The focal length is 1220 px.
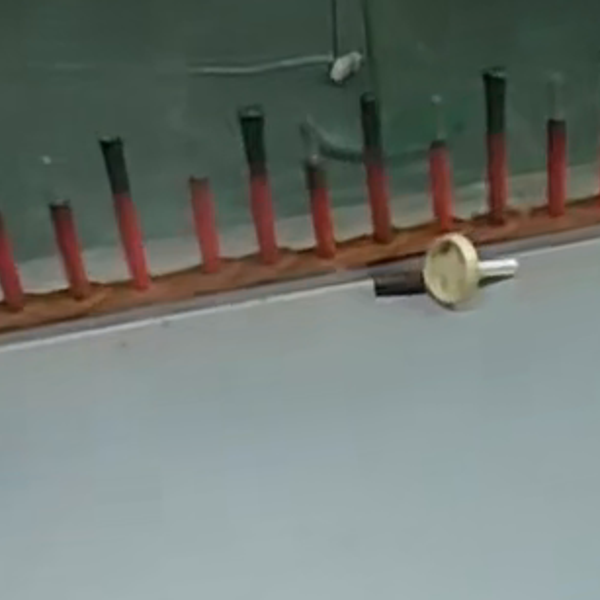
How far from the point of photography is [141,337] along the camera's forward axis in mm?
1062

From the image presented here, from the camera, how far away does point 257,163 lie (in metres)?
1.059

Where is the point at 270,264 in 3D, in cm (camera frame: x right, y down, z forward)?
(-2.6, -3.1, 109.6)

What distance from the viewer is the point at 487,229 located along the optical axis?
114.5 cm

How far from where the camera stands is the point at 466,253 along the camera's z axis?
1.044 meters

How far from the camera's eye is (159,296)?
1.090 m

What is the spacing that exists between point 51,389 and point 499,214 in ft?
1.419

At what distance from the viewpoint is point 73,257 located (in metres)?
1.056

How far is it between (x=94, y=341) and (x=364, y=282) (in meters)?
0.242

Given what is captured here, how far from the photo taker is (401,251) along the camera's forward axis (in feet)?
3.676

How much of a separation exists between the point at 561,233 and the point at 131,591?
53.7cm

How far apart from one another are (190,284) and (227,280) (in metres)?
0.036

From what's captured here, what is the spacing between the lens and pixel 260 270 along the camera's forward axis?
1.093 metres

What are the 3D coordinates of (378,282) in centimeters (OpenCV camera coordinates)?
(7.0, -1.6, 109.6)

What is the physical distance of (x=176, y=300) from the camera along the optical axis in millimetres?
1084

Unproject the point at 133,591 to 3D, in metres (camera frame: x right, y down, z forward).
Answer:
(-0.114, 0.199, 0.836)
